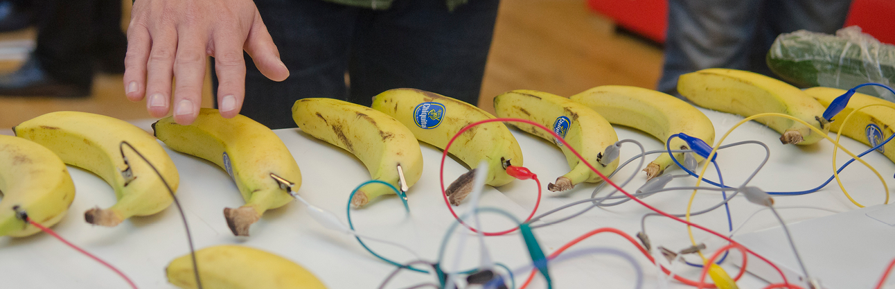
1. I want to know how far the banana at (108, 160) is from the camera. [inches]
24.0 inches
